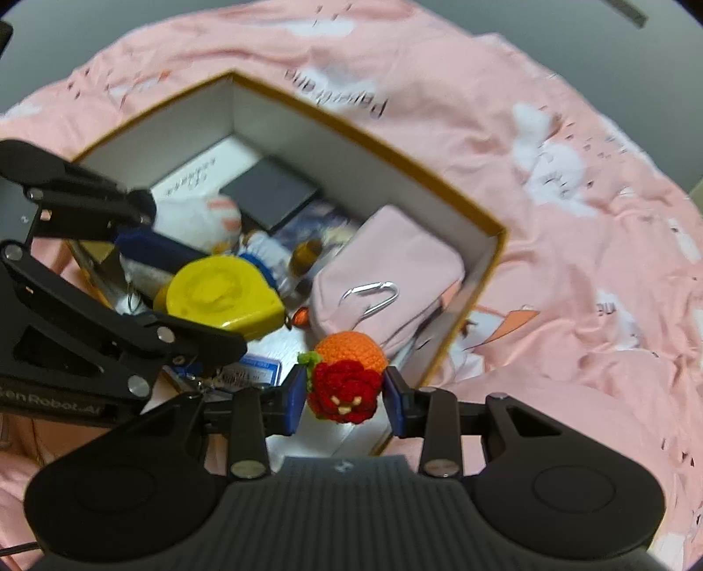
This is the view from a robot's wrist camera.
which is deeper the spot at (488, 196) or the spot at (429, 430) The spot at (488, 196).
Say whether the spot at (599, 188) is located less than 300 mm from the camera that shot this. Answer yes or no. No.
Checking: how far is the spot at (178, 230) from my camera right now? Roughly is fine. 208 mm.
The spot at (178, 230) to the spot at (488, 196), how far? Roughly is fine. 297 mm.
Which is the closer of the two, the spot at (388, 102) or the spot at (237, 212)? The spot at (237, 212).
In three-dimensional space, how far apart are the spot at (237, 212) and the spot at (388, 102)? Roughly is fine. 247 mm.
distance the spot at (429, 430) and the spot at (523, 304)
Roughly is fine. 252 mm.
